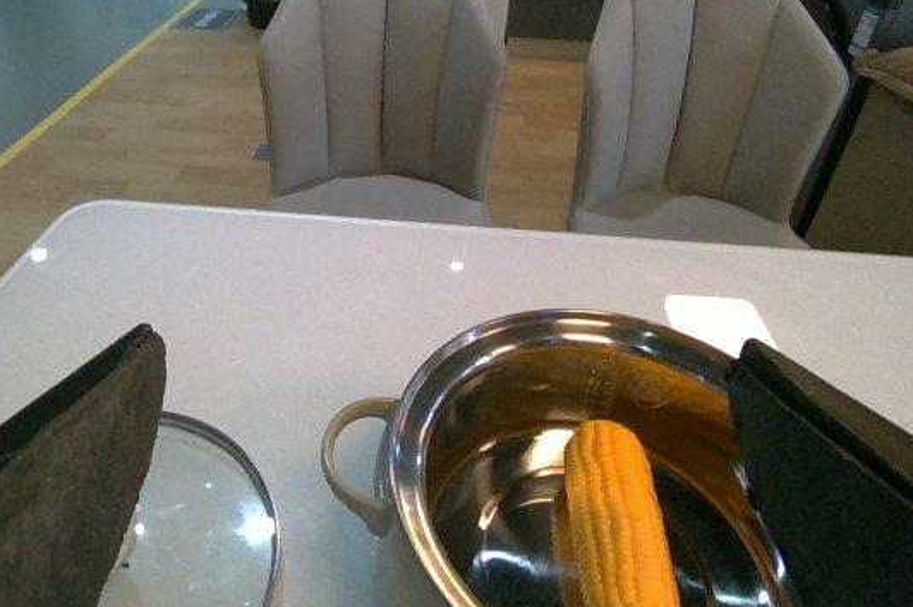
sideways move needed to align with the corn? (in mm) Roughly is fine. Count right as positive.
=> 110
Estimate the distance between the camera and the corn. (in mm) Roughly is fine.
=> 336
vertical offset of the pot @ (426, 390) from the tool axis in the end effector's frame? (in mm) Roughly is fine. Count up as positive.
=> -214
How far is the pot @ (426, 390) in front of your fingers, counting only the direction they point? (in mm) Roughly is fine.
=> 208
